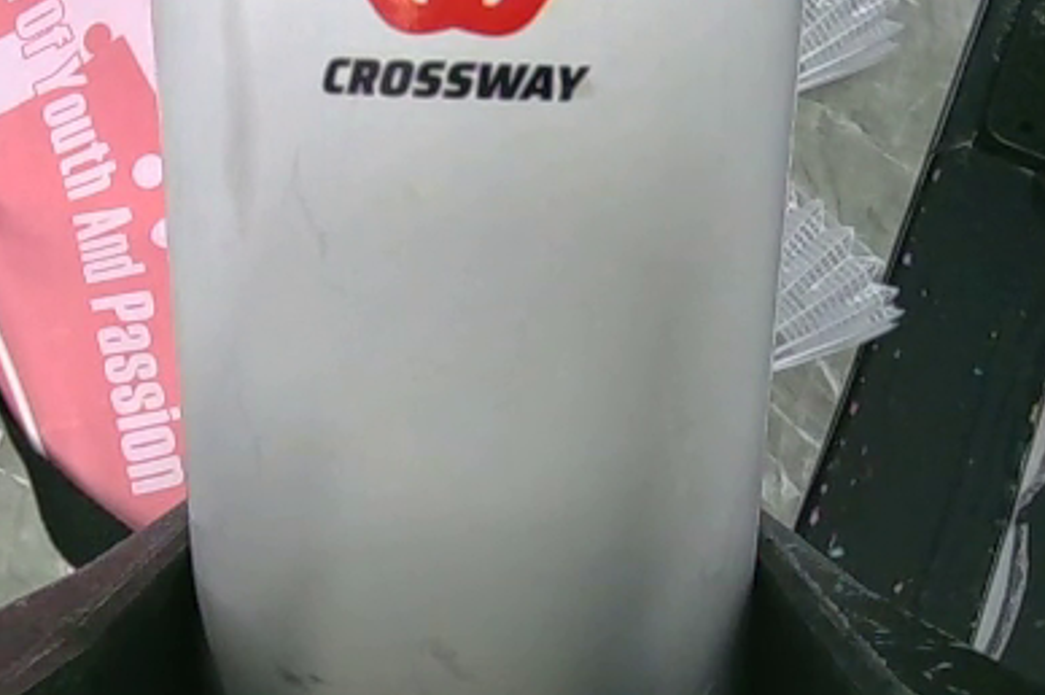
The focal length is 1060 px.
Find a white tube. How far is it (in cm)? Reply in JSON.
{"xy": [472, 321], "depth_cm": 8.4}
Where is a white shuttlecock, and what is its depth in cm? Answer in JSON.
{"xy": [849, 33], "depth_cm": 40.7}
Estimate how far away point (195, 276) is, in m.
0.091
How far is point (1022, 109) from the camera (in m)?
0.391
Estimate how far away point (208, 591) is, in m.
0.104
